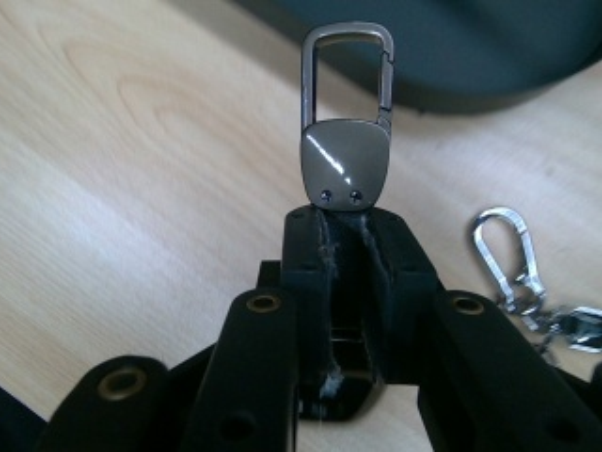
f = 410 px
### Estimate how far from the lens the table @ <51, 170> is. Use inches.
Approx. 7.1in.

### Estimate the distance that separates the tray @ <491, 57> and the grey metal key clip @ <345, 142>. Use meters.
Approx. 0.114m.

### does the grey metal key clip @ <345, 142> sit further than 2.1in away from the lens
Yes.

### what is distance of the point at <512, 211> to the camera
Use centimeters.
Approx. 17.0cm.

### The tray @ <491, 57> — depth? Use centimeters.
Approx. 17.0cm.

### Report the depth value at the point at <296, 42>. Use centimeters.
Approx. 17.4cm.

